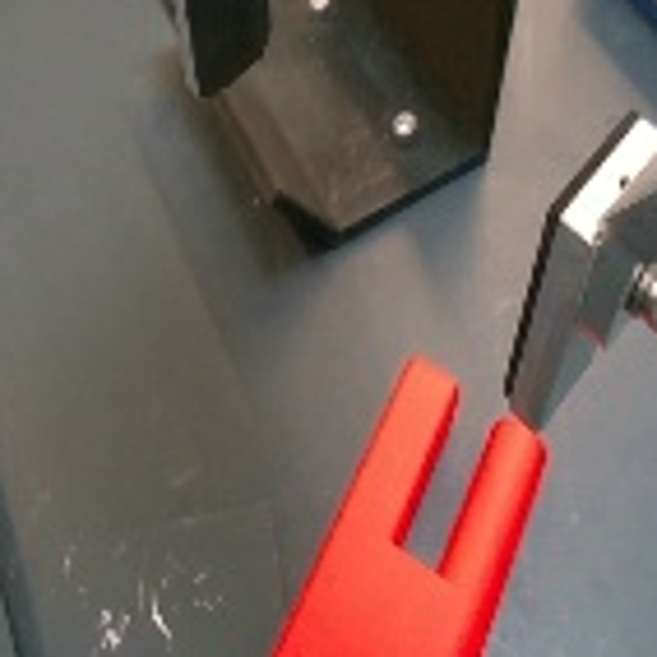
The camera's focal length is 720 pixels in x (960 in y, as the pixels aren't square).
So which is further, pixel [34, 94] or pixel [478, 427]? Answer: pixel [34, 94]
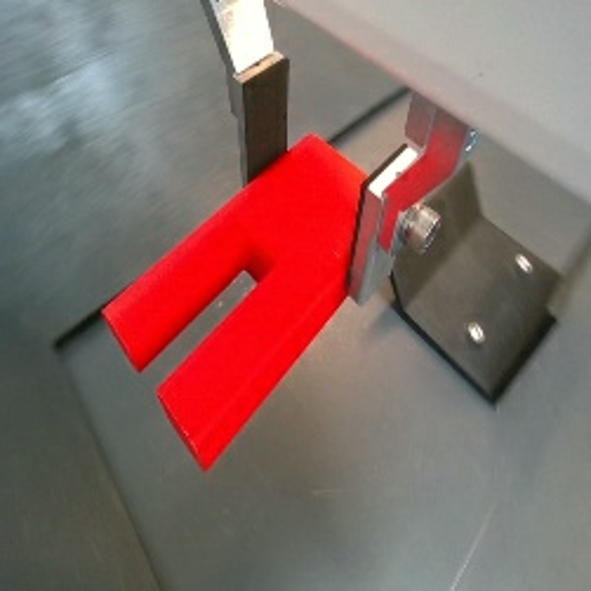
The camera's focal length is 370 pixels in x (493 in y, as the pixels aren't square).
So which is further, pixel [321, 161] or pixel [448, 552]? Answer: pixel [448, 552]
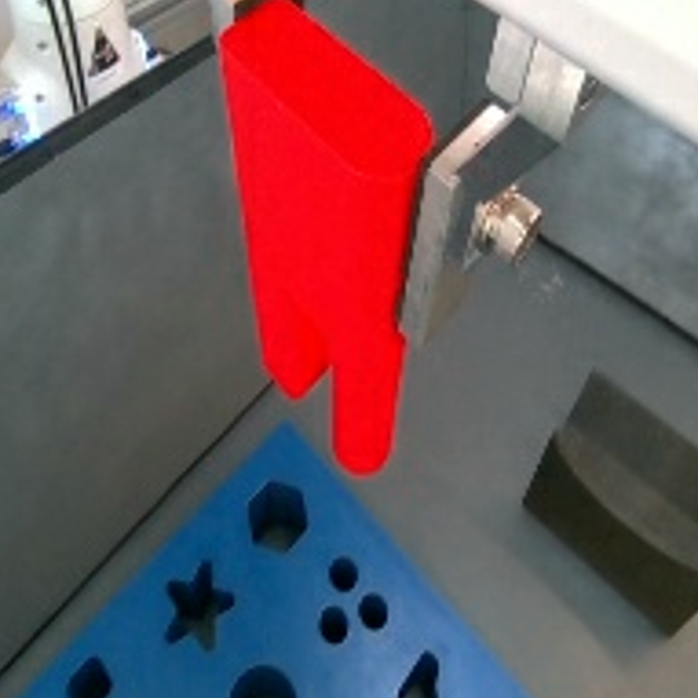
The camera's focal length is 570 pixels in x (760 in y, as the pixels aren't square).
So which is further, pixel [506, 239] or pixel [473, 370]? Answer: pixel [473, 370]
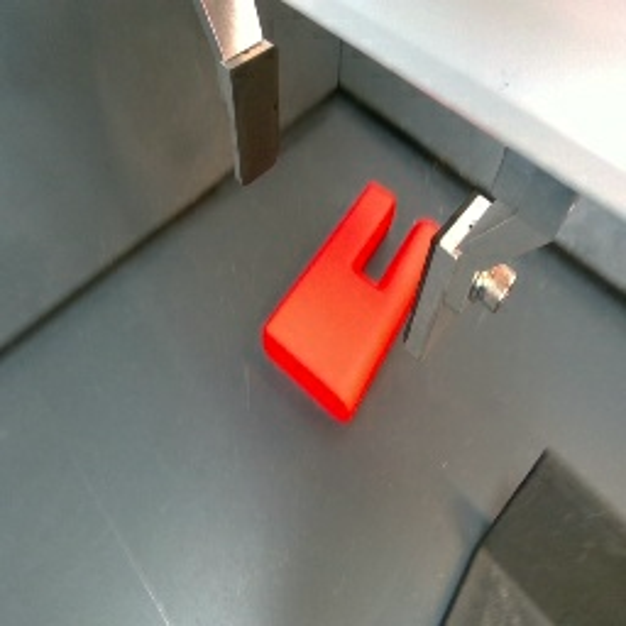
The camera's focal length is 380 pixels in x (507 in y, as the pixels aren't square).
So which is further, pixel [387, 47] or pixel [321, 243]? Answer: pixel [321, 243]
